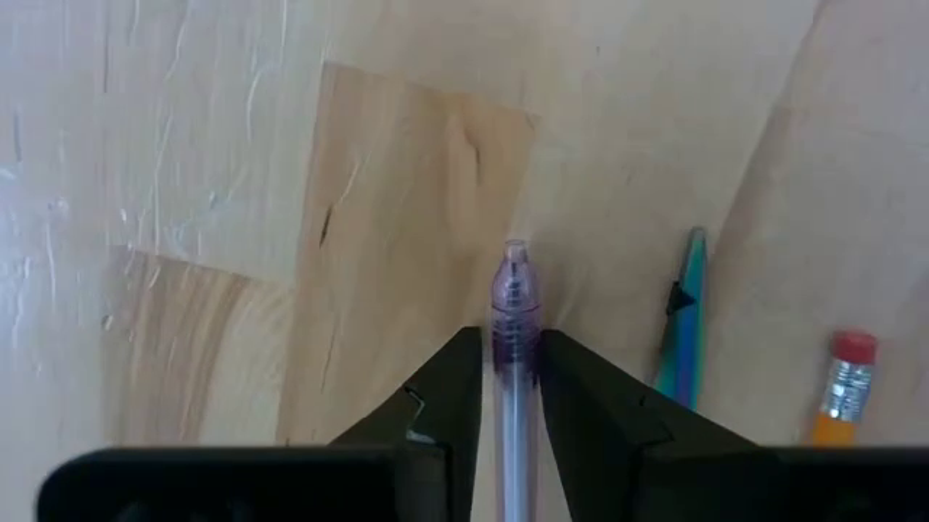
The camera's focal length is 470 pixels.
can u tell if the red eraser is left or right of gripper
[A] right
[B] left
[A] right

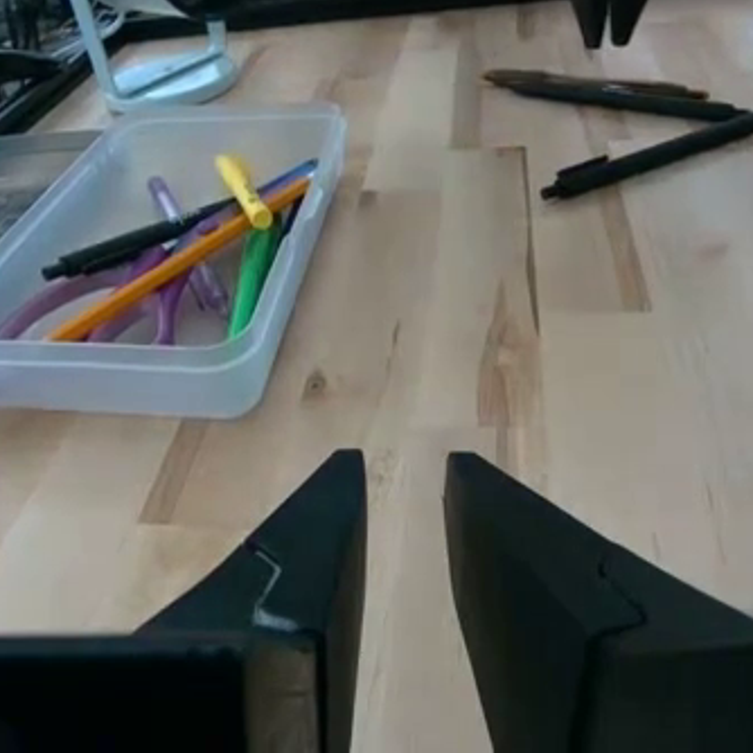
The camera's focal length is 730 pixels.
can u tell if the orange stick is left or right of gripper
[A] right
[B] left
[B] left

